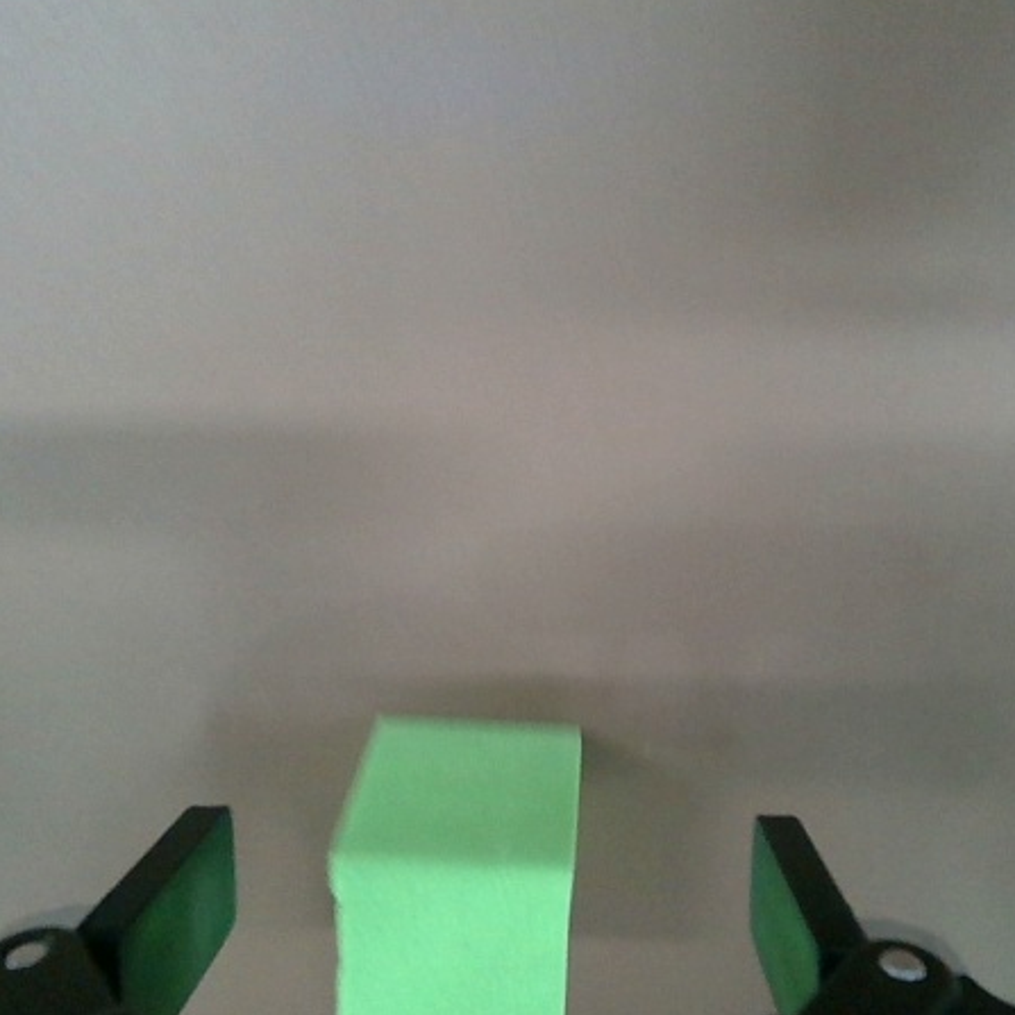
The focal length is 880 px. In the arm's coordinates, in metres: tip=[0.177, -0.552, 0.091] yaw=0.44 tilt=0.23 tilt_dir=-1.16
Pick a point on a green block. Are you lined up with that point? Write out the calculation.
Green block: pixel (457, 875)
Where the gripper would land: (515, 642)
Offset right in the image ~ -0.011 m
Offset up in the image ~ -0.028 m
Image right, in the arm's axes = (cos(yaw), sin(yaw)) = (cos(0.44), sin(0.44)) = (0.905, 0.426)
Image up, in the arm's axes = (-sin(yaw), cos(yaw)) = (-0.426, 0.905)
Move = offset right * image right + offset up * image up = -0.011 * (0.905, 0.426) + (-0.028) * (-0.426, 0.905) = (0.002, -0.030) m
New position = tip + move = (0.177, -0.552) + (0.002, -0.030) = (0.179, -0.582) m
Distance to move = sqrt(0.002**2 + (-0.030)**2) = 0.030 m
Lined up (within 0.02 m)? 0.030 >= 0.02, so no
